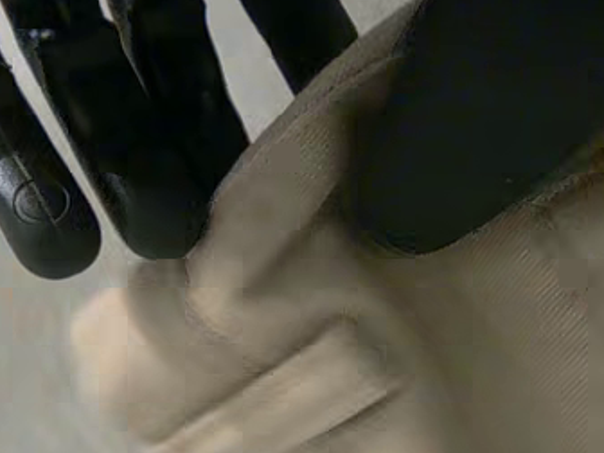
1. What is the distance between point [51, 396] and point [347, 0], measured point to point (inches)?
16.6
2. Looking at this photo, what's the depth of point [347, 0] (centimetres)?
61.8
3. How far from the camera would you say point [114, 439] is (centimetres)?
56.7
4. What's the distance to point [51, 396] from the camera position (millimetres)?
580
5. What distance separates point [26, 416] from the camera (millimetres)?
579
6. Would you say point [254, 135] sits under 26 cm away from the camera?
no
